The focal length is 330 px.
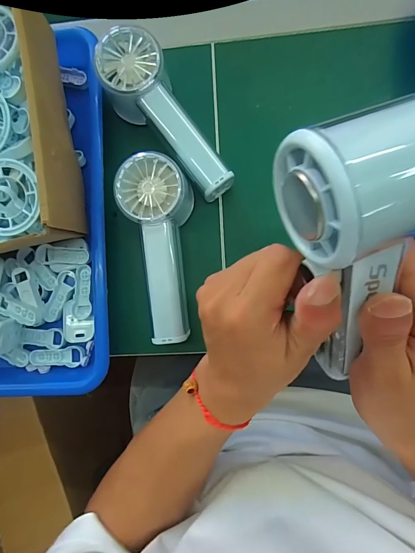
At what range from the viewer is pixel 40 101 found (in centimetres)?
24.6

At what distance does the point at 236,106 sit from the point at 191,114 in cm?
4.4

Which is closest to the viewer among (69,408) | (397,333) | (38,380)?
(397,333)

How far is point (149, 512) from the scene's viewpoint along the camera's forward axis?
244 mm

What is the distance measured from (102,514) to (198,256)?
0.215 meters

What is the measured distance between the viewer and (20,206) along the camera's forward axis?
256 mm

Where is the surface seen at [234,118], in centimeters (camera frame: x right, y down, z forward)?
(2.6, -15.1, 32.0)

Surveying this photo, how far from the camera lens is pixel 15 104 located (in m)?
0.260

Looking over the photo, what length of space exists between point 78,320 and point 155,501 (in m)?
0.164

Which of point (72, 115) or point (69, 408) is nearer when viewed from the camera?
point (72, 115)

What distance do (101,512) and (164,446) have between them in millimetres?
65

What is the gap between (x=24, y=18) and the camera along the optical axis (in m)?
0.238

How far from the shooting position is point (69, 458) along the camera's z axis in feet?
1.587

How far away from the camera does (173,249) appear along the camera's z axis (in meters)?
0.276

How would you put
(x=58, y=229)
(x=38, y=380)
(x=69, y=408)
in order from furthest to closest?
(x=69, y=408), (x=38, y=380), (x=58, y=229)

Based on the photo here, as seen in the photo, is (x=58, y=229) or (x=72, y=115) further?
(x=72, y=115)

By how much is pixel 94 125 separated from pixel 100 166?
39 millimetres

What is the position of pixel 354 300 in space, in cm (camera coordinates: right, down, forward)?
(7.4, 1.2, 16.8)

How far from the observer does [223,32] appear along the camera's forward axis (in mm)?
321

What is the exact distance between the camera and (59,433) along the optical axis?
486mm

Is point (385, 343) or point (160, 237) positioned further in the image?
point (160, 237)

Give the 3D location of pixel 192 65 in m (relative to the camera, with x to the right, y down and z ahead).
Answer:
(-0.014, -0.204, 0.323)

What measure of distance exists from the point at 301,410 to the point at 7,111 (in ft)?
1.215
